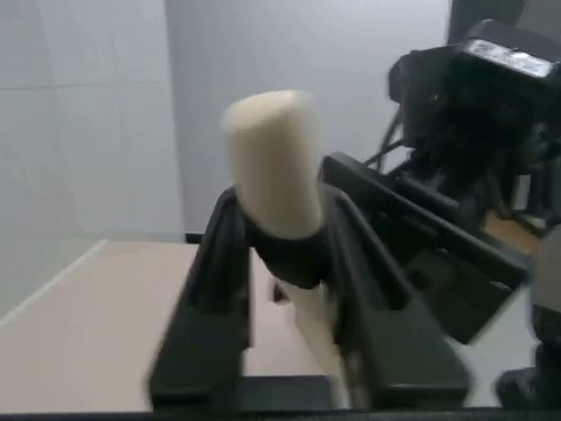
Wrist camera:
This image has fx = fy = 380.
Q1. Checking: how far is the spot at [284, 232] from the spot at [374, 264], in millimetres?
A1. About 21 millimetres apart.

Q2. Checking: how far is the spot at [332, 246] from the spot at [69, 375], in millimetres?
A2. About 646 millimetres apart.

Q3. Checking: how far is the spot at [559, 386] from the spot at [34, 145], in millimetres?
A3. About 903 millimetres apart.

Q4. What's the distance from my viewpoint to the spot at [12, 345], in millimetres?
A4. 637 millimetres.

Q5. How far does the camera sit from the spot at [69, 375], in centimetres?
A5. About 57.3 centimetres.

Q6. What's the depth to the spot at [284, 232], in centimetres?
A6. It's roughly 8.8 centimetres from the lens.

